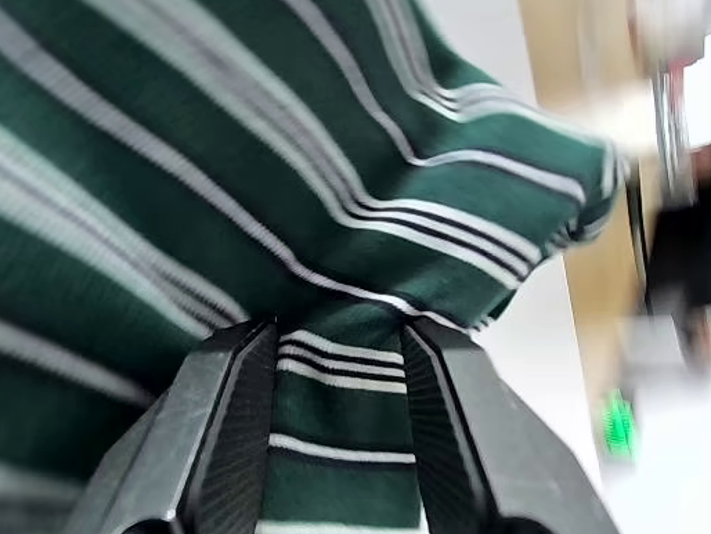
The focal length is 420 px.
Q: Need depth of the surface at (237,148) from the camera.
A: 8.5 cm.
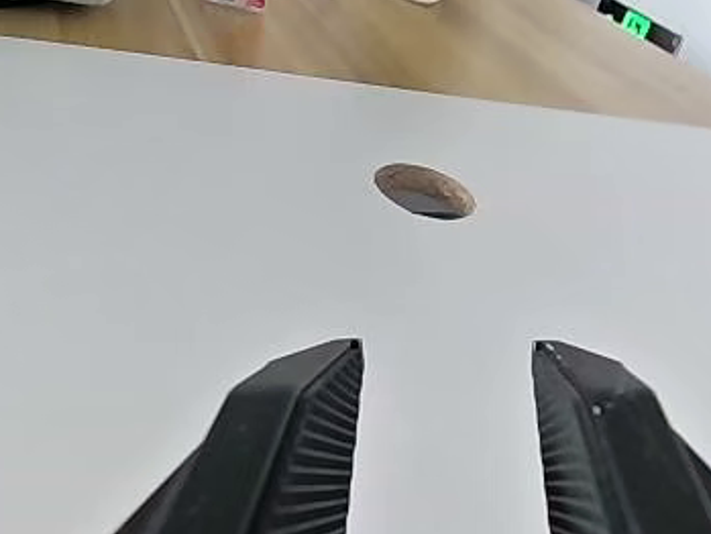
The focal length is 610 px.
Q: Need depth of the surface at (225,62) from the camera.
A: 35.7 cm.
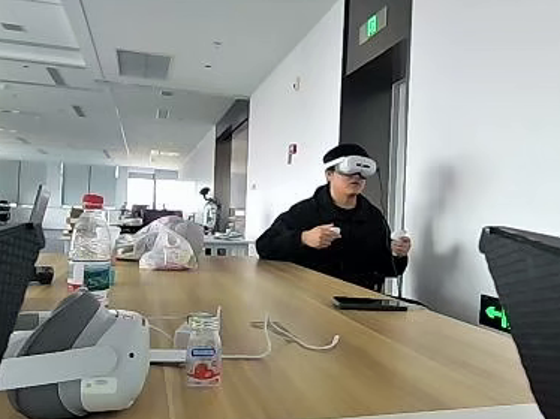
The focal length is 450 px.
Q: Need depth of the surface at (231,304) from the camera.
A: 95.0 cm.
